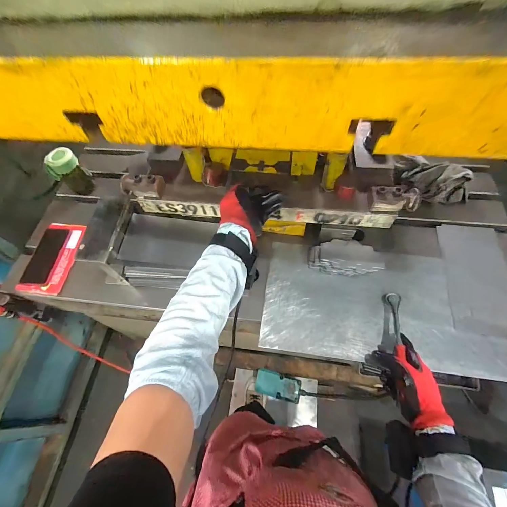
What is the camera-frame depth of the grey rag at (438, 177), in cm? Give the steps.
Edges: (393, 174), (468, 189)
Physical size across the view ≈ 19.9 cm
Size in pixels = √((468 - 393)² + (189 - 174)²) = 76 px
Focal length ≈ 270 px
Distance = focal length × physical size / size in pixels = 270 × 19.9 / 76 = 70.7 cm
